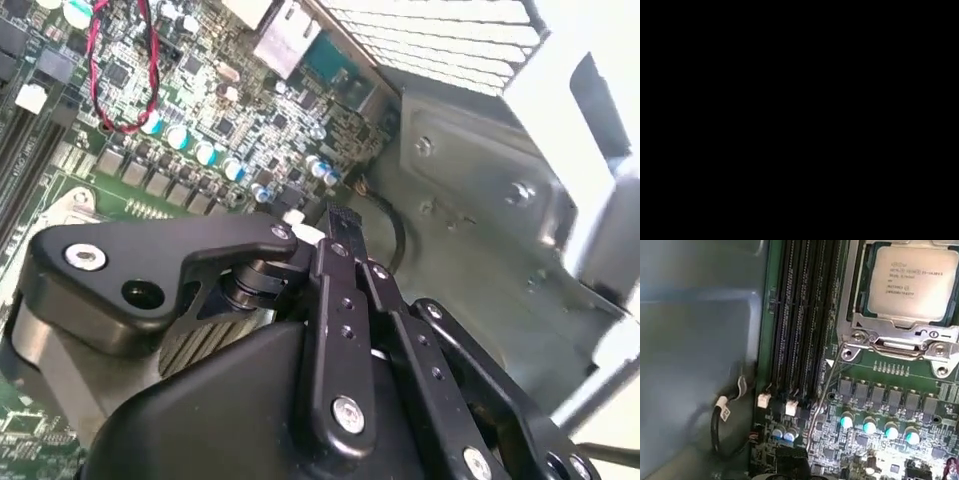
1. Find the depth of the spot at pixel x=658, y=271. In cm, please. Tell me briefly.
Somewhere near 11.0 centimetres.
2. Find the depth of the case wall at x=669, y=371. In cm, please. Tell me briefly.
Somewhere near 13.2 centimetres.
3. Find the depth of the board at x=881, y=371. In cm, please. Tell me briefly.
Somewhere near 19.7 centimetres.
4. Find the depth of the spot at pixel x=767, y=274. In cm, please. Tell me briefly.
Somewhere near 20.3 centimetres.
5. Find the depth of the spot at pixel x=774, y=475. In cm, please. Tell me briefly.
Somewhere near 11.7 centimetres.
